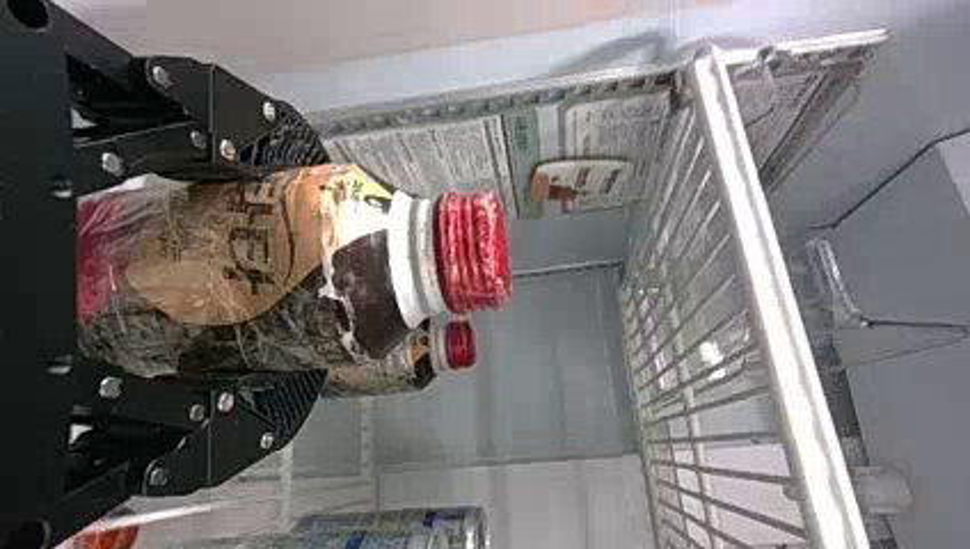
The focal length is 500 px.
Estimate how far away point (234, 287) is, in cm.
13.2
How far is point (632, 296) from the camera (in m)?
0.477
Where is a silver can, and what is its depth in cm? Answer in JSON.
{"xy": [458, 520], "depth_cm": 33.2}
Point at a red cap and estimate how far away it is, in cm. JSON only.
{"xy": [470, 234], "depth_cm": 12.8}
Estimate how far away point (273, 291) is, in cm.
13.1
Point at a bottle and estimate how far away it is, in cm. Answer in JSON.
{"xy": [277, 273], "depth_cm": 12.9}
